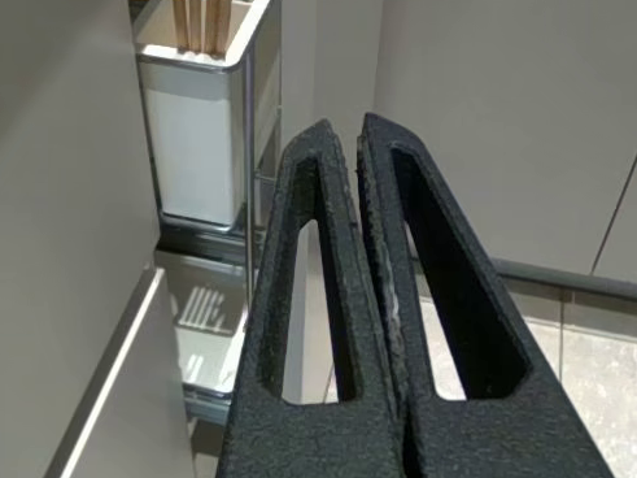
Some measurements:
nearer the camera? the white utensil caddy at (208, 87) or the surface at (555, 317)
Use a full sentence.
Looking at the white utensil caddy at (208, 87) and the surface at (555, 317), what sits nearer the lens is the white utensil caddy at (208, 87).
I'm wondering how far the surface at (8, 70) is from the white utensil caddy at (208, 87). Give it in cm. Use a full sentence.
Between the white utensil caddy at (208, 87) and the surface at (8, 70), the distance is 21.0 centimeters.
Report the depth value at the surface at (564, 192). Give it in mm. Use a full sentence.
The surface at (564, 192) is at a depth of 962 millimeters.
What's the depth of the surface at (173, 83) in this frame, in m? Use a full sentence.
The camera sees the surface at (173, 83) at a depth of 0.531 meters.
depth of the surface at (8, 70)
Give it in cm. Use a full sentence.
Seen from the camera, the surface at (8, 70) lies at a depth of 32.7 centimeters.
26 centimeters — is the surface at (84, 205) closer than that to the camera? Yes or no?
No
